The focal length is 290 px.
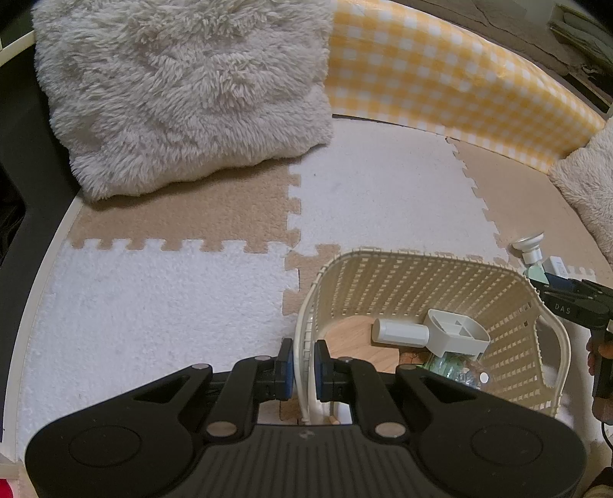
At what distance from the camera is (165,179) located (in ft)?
0.964

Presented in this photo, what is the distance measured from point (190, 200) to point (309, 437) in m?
0.324

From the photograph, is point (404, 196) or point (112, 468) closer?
point (112, 468)

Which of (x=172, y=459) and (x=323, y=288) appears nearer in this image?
(x=172, y=459)

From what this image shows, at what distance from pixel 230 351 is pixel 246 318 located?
3.4 cm

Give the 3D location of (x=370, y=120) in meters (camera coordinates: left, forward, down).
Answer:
(-0.117, 0.449, -0.283)

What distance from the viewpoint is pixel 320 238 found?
11.98 inches

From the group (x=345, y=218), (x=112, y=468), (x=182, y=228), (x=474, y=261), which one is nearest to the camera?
(x=112, y=468)

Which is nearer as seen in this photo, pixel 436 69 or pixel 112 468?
pixel 112 468

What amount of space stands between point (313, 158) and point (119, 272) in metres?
0.288

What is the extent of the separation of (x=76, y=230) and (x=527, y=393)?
522 millimetres

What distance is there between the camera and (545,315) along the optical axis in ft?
0.555

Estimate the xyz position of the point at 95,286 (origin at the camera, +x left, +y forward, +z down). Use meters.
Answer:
(0.228, 0.249, 0.009)

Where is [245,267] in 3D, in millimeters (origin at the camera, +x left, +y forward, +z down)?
(59, 278, -10)

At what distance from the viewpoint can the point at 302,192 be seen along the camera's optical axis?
33.7 centimetres

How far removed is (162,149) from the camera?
0.257 m

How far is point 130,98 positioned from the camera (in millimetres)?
202

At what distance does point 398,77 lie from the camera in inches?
14.00

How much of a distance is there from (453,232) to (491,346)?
162mm

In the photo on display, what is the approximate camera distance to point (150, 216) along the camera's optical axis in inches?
11.84

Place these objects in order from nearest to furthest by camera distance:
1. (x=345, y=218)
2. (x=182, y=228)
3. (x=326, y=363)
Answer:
(x=326, y=363) < (x=182, y=228) < (x=345, y=218)

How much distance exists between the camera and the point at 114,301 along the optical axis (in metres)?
0.243

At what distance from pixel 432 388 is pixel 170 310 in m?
0.237
